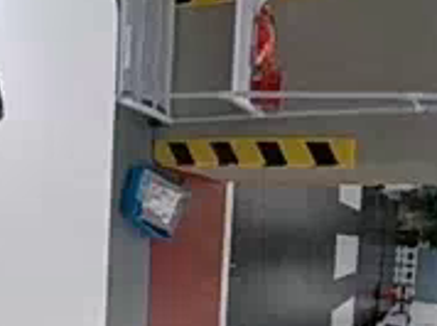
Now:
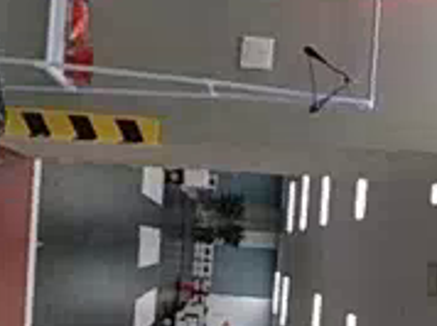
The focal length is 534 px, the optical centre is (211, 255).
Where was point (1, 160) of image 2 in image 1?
[193, 188]
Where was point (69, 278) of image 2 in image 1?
[264, 291]
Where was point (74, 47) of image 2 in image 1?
[261, 72]
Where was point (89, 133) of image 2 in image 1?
[279, 159]
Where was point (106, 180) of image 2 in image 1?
[300, 194]
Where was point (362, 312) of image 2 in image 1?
out of view
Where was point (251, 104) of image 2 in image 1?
out of view
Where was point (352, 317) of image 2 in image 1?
out of view
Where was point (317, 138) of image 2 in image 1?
out of view
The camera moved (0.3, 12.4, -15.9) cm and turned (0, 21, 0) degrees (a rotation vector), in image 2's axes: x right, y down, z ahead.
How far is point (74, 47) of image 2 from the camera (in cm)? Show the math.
Match in image 1: (261, 72)
Lens distortion: small
With the camera's turn undone = (261, 72) rotated by (0, -21, 0) degrees = (61, 66)
Parallax in y = 66 - 47 = 19 px
Pixels from centre = 66 - 255 = -189 px
Depth = (focal length · move down - pixels from centre · move ahead) / parallax = (534 · 12.4 - (-189) · (-15.9)) / 19 = (6621.6 - 3005.1) / 19 = 3616.5 / 19 = 190.3 cm
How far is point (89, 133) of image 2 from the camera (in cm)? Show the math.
Match in image 1: (279, 159)
Lens distortion: small
With the camera's turn undone = (279, 159) rotated by (0, -21, 0) degrees = (80, 157)
Parallax in y = 157 - 133 = 24 px
Pixels from centre = 157 - 255 = -98 px
Depth = (focal length · move down - pixels from centre · move ahead) / parallax = (534 · 12.4 - (-98) · (-15.9)) / 24 = (6621.6 - 1558.2) / 24 = 5063.4 / 24 = 211.0 cm
